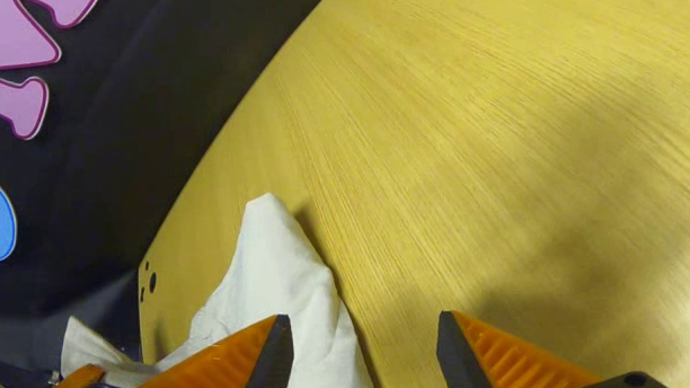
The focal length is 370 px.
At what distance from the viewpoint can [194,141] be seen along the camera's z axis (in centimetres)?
62.0

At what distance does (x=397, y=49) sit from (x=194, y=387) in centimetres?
36.6

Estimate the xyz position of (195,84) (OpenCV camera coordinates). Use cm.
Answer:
(-24.8, -20.0, 53.0)

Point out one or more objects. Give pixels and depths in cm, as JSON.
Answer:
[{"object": "trousers", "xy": [299, 315], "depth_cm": 27.1}]

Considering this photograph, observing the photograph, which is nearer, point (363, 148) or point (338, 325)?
point (338, 325)

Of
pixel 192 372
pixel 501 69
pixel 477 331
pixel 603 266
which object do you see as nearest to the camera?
pixel 192 372

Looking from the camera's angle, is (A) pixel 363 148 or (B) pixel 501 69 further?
(A) pixel 363 148

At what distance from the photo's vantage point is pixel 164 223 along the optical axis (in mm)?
745

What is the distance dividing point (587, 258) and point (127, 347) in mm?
1190

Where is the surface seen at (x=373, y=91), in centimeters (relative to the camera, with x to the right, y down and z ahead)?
(2.9, -11.7, 35.1)

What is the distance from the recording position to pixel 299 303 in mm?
275

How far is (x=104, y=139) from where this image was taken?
508 millimetres

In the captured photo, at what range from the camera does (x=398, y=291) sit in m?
0.247

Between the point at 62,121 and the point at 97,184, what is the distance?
0.168 m

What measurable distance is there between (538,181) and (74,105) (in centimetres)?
60.4

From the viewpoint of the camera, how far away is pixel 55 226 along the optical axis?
549 mm

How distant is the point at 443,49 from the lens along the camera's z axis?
295 mm

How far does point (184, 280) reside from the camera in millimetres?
561
